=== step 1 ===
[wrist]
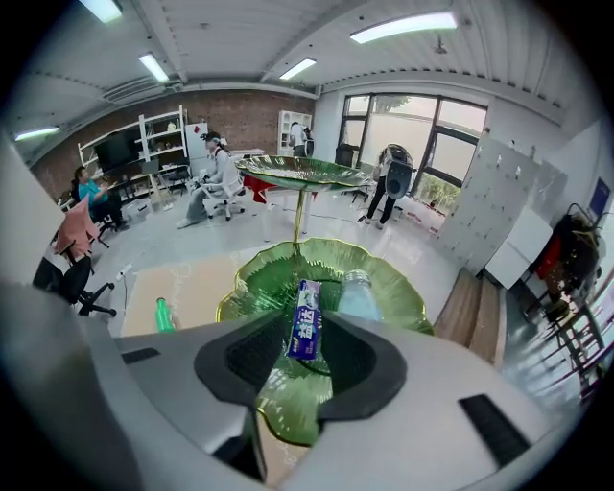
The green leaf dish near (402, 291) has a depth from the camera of 15 cm.
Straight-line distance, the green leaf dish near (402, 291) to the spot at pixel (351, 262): 7 cm.
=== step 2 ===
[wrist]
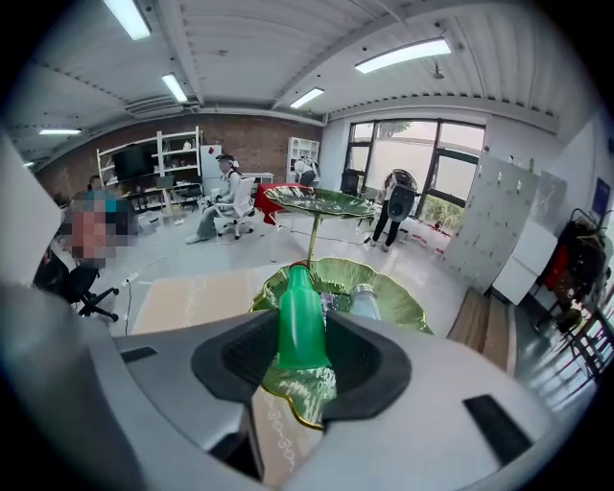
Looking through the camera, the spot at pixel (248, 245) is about 198 cm away.
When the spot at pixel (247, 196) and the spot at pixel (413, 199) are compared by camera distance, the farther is the spot at pixel (247, 196).
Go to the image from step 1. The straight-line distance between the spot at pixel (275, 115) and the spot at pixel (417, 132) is 379 cm.
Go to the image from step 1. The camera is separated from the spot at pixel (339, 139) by 376 cm.
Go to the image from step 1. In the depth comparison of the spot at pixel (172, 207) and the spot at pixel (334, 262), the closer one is the spot at pixel (334, 262).
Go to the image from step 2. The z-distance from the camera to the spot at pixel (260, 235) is 225 cm.
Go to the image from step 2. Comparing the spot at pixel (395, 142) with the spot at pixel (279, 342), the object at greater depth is the spot at pixel (395, 142).
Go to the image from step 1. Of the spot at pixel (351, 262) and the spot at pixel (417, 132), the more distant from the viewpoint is the spot at pixel (417, 132).
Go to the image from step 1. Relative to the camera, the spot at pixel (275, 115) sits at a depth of 349 cm.
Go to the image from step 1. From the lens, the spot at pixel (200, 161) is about 289 cm away.
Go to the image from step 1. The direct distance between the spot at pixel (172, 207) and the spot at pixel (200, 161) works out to 154 cm.
